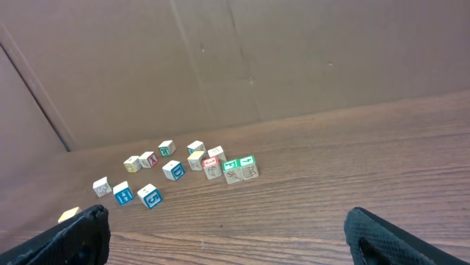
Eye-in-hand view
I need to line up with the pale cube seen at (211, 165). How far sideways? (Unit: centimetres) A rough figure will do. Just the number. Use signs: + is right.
-4
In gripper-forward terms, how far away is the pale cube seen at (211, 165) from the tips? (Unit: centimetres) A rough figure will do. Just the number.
32
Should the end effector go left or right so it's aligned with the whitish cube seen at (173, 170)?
left
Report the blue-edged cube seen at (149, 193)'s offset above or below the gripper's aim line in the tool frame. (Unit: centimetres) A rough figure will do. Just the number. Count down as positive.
22
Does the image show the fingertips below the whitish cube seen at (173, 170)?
yes
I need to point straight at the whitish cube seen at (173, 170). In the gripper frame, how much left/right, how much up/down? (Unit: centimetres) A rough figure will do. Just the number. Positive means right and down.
(-13, 21)
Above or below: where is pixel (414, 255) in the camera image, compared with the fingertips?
below
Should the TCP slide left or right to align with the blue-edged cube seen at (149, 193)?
left
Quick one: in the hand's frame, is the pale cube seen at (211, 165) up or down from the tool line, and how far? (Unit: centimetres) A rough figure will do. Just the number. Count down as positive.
18
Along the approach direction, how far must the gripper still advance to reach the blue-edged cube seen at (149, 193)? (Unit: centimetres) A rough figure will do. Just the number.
28
